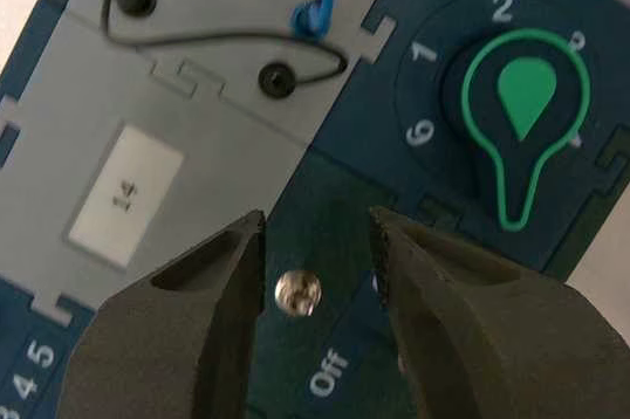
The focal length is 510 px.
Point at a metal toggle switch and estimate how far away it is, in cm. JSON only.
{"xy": [299, 293], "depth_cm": 19.0}
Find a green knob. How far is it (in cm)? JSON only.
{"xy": [526, 98], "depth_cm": 16.1}
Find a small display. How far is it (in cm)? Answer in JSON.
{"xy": [128, 198], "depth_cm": 18.7}
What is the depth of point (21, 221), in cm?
18.7
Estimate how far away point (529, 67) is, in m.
0.160
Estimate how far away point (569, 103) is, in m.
0.163
